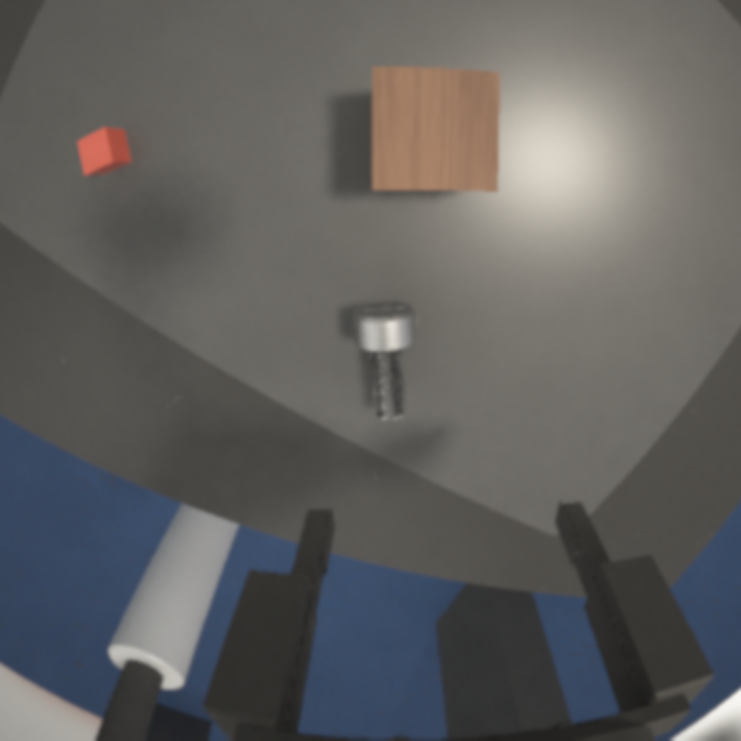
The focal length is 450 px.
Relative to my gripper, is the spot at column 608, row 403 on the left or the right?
Right.

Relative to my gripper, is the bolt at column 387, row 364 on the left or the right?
Left.

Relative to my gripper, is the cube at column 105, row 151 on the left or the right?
Left.

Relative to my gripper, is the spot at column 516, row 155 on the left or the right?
Right.

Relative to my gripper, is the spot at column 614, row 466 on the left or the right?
Right.

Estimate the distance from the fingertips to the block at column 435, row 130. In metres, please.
Roughly 0.146 m.

